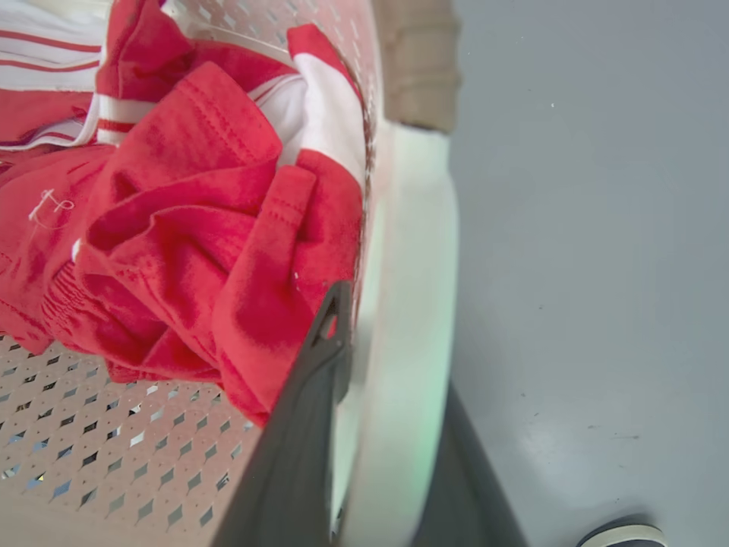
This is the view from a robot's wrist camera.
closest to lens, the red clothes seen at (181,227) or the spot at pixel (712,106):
The red clothes seen at (181,227)
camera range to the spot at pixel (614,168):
16.5 in
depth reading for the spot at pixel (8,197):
8.0 in
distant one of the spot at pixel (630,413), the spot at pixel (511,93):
The spot at pixel (630,413)
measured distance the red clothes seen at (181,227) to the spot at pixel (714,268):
22.2 in
